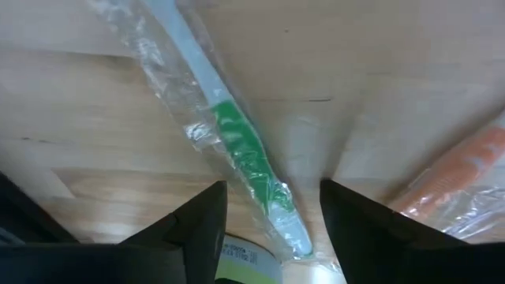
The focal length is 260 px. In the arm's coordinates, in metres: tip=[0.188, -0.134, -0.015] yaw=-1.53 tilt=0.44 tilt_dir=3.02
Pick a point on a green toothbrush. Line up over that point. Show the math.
Green toothbrush: at (240, 150)
Spot straight below the gripper: (277, 188)
Error right in the image ≈ -0.015 m
Error up in the image ≈ 0.022 m
Image right, in the arm's axes = (cos(yaw), sin(yaw)) = (cos(-1.53), sin(-1.53)) = (0.041, -0.999)
Image up, in the arm's axes = (-sin(yaw), cos(yaw)) = (0.999, 0.041)
Move = error right × image right + error up × image up = -0.015 × (0.041, -0.999) + 0.022 × (0.999, 0.041) = (0.021, 0.016) m
Target = tip + move = (0.188, -0.134) + (0.021, 0.016) = (0.209, -0.118) m
Length of the move = √(0.021² + 0.016²) = 0.026 m
Already lined up (within 0.02 m)? 0.026 ≥ 0.02, so no
